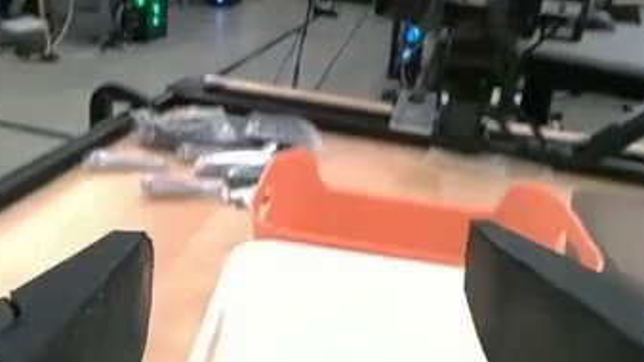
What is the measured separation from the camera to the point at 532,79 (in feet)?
3.693

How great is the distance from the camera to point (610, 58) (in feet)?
3.609

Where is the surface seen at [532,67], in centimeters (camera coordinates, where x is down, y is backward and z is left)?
(-20.0, -111.4, -36.4)

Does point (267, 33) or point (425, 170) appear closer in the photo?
point (425, 170)

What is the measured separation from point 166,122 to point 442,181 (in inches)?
12.03

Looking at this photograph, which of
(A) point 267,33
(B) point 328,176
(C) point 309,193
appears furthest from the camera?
(A) point 267,33

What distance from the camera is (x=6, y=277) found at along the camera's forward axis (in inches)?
16.04

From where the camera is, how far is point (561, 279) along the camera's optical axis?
0.085 metres

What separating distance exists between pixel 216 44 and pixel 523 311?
4735mm

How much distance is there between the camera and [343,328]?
353 millimetres

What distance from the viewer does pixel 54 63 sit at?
3.886 metres

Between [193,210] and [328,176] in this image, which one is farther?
[328,176]

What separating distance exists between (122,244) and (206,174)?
0.515 metres

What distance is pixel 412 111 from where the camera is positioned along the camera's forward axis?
818 mm

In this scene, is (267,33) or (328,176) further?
(267,33)

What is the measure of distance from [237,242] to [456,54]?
36.3 centimetres

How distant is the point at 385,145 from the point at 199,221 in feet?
1.008

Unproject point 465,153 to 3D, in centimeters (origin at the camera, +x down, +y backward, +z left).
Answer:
(-3.4, -75.2, -16.7)

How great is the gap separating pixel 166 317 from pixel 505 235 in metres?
0.330

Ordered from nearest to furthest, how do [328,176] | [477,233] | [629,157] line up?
[477,233] → [328,176] → [629,157]

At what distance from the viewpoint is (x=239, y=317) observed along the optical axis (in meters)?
0.327

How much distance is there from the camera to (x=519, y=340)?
9.3 cm

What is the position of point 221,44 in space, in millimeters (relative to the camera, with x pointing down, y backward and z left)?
(-1049, -4643, 775)
